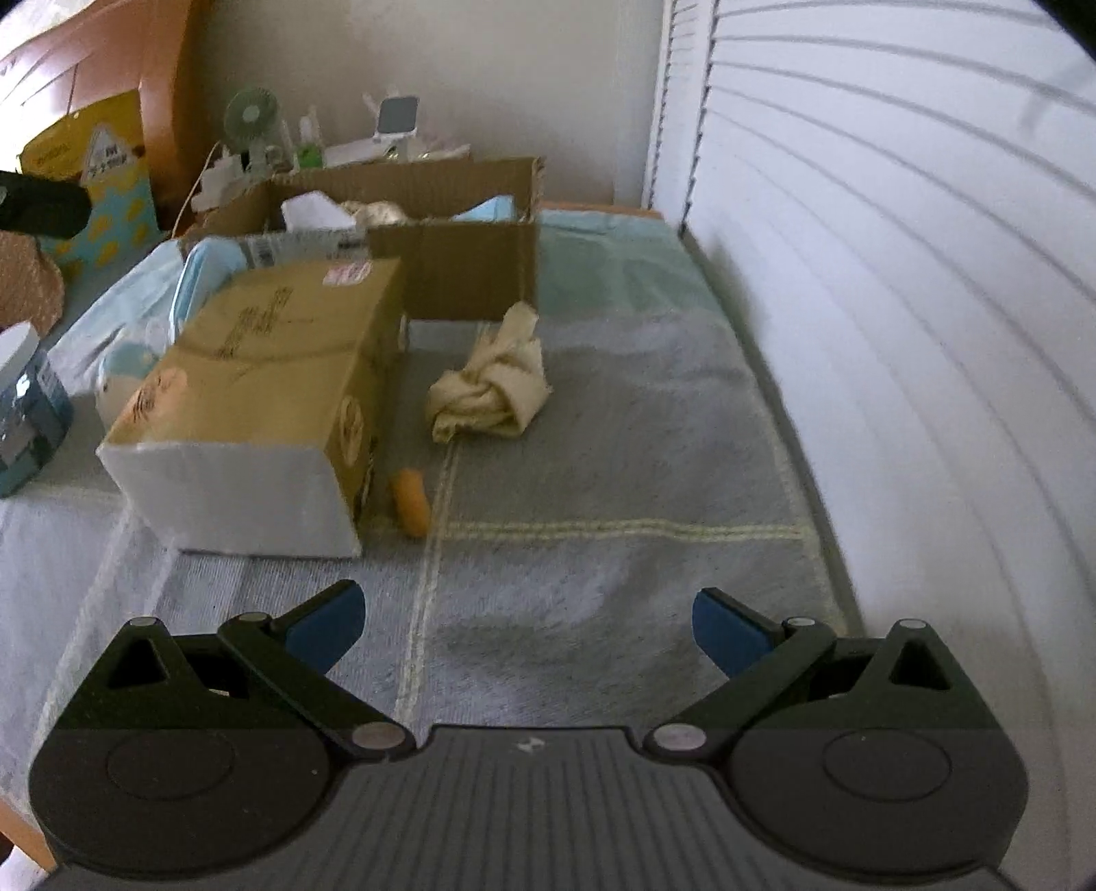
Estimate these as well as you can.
To pick up the knotted cream cloth @ (495, 384), how wide is it across?
=> 38 mm
Which one is less deep in the scene, the open cardboard box @ (466, 266) or the knotted cream cloth @ (495, 384)?
=> The knotted cream cloth
How far off is the closed yellow carton @ (268, 369) from whoever took this picture?
=> 157 mm
Okay, and how long is the knotted cream cloth @ (495, 384)?
=> 62 mm
